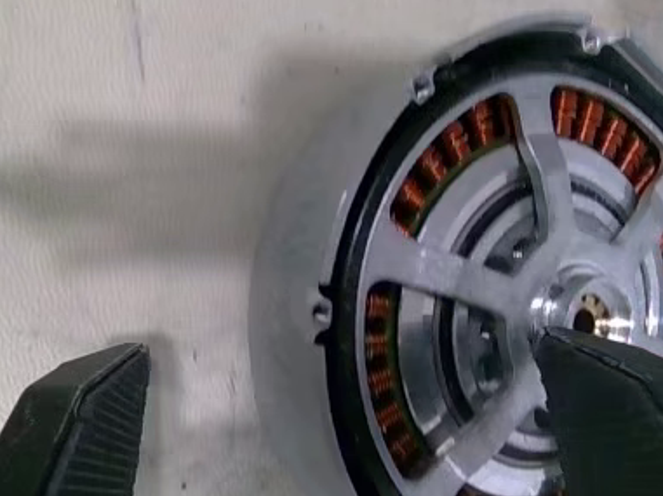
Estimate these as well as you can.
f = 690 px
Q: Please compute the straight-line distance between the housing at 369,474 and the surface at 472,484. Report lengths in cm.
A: around 2.0 centimetres
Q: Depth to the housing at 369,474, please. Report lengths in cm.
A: around 10.6 centimetres
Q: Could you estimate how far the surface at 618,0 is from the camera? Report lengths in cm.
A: around 15.7 centimetres
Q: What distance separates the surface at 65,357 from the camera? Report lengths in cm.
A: around 10.0 centimetres
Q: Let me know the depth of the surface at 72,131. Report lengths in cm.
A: around 10.1 centimetres
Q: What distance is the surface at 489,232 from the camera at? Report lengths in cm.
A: around 11.4 centimetres
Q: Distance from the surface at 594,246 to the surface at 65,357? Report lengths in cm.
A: around 8.8 centimetres
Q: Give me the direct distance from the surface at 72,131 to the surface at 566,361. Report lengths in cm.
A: around 7.8 centimetres
